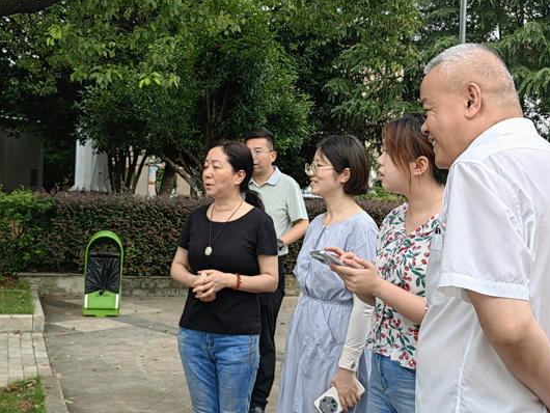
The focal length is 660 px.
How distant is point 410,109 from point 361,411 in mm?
22891

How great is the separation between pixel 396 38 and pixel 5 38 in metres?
7.54

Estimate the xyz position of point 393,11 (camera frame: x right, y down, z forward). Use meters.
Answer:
(1.93, -3.16, 10.77)

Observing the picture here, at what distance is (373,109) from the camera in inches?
964

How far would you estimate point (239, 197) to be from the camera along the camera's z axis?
146 inches

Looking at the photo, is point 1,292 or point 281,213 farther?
point 1,292

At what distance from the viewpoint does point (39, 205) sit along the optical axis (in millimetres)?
10634

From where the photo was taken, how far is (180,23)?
8113 millimetres

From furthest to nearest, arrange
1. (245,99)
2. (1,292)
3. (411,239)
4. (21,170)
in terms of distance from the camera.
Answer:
(21,170)
(245,99)
(1,292)
(411,239)

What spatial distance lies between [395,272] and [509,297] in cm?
116

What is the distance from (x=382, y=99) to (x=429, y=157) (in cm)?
2372

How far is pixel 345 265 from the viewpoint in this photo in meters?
2.64

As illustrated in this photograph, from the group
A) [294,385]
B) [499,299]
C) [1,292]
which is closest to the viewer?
[499,299]

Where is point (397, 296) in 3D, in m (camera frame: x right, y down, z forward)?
(0.47, 0.34, 2.54)

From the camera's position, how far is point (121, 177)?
22.5m

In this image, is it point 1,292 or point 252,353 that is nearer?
point 252,353

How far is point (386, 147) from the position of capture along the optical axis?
2.95 m

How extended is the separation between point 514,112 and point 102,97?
51.2 ft

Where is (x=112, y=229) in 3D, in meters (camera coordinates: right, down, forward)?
(-2.74, 0.39, 11.14)

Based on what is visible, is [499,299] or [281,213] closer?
[499,299]

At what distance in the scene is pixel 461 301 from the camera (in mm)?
1767

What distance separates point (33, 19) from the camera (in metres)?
12.4

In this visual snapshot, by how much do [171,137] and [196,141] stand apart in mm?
669
